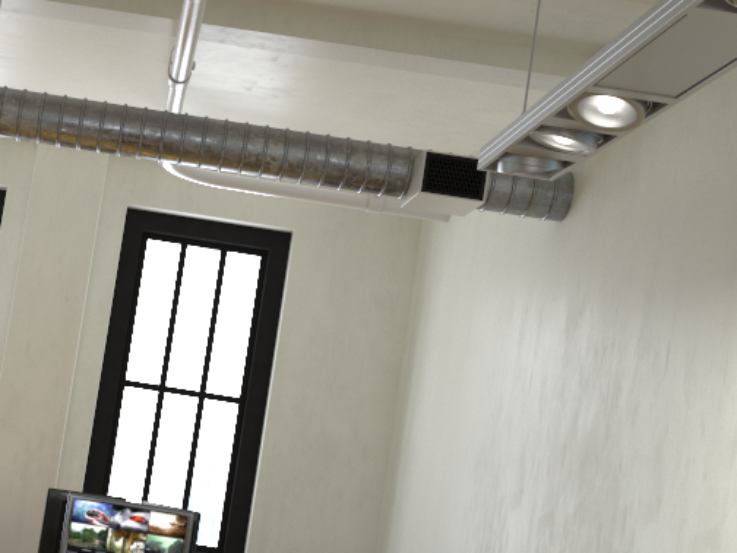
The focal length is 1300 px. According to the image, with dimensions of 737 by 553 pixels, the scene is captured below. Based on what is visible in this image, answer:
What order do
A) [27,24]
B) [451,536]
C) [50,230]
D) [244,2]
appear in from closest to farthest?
[244,2] → [27,24] → [451,536] → [50,230]

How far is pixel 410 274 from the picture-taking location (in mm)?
12597

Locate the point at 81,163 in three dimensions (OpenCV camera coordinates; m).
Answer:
(-2.63, -1.07, 11.88)

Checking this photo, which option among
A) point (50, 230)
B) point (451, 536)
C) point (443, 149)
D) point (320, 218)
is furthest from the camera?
point (320, 218)

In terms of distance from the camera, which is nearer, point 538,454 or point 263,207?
point 538,454

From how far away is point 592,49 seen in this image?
8.47 m

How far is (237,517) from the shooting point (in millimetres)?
12133

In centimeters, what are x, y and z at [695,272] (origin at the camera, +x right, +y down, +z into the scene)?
(149, 0, 665)

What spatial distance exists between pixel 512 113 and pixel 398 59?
5.32 feet

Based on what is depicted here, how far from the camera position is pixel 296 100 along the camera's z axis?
33.0ft

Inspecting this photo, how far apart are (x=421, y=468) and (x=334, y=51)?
3985mm

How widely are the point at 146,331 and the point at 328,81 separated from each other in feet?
35.2

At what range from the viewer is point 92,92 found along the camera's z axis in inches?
409

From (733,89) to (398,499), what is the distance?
5867 mm

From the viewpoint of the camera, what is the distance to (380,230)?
12594 millimetres

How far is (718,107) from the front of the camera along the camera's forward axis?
6.77 meters

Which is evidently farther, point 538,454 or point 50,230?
point 50,230

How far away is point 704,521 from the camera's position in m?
6.07

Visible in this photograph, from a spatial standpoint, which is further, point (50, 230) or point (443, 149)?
point (50, 230)

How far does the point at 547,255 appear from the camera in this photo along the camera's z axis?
8.85 metres

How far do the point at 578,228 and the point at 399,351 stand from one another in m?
4.31

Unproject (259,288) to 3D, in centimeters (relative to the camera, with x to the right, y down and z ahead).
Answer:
(-104, 11, 1260)

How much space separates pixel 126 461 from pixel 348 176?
11902 millimetres
